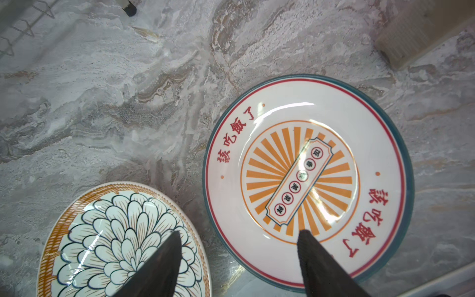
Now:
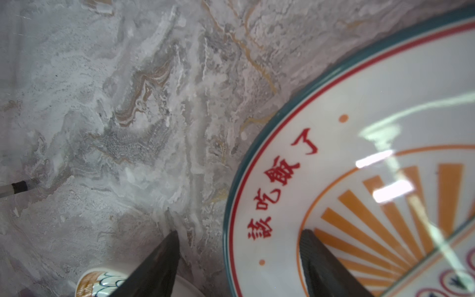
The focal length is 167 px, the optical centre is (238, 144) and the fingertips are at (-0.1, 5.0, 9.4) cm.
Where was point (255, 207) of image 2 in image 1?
[223, 143]
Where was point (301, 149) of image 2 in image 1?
[247, 116]
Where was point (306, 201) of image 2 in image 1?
[247, 143]
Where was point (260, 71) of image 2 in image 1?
[233, 86]
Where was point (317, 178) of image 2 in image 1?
[253, 132]
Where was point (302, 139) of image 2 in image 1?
[247, 111]
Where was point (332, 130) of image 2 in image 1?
[259, 110]
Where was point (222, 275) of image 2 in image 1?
[191, 202]
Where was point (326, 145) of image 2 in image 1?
[257, 116]
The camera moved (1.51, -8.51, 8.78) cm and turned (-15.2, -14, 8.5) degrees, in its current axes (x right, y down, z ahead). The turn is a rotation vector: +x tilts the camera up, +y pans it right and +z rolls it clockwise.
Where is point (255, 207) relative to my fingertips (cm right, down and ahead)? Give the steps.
Match in image 1: (223, 143)
Lens distortion: small
Without the rotation = (223, 143) rotated by (15.2, 14, -8.5) degrees = (261, 97)
Disparity in y = 97 - 207 = -110 px
Pixels from centre = 97 - 144 = -47 px
Depth = (focal length * move down - pixels from centre * move ahead) / disparity = (167 * (-8.51) - (-47) * 8.78) / (-110) = (-1421.17 - (-412.66)) / (-110) = -1008.51 / (-110) = 9.2 cm
Right of the camera ~ 0.9 cm
Down from the camera ~ 3.2 cm
From the fingertips = (right, down, depth) - fingertips = (0.9, 3.2, 9.2) - (-0.1, 5.0, 9.4) = (1.0, -1.8, -0.2) cm
Between the fingers? maybe
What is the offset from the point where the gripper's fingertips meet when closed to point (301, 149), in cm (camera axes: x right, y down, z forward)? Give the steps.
Match in image 1: (247, 116)
Lens distortion: small
Without the rotation = (247, 116) rotated by (15.2, 14, -8.5) degrees = (284, 60)
Disparity in y = 60 - 149 = -89 px
Pixels from centre = 60 - 144 = -84 px
Depth = (focal length * move down - pixels from centre * move ahead) / disparity = (167 * (-8.51) - (-84) * 8.78) / (-89) = (-1421.17 - (-737.52)) / (-89) = -683.65 / (-89) = 7.7 cm
Right of the camera = (x - centre x) * depth / focal length = (301 - 238) * 7.7 / 167 = 2.9 cm
Down from the camera = (y - centre y) * depth / focal length = (149 - 144) * 7.7 / 167 = 0.2 cm
From the fingertips = (right, down, depth) - fingertips = (2.9, 0.2, 7.7) - (-0.1, 5.0, 9.4) = (3.0, -4.8, -1.7) cm
Between the fingers? no
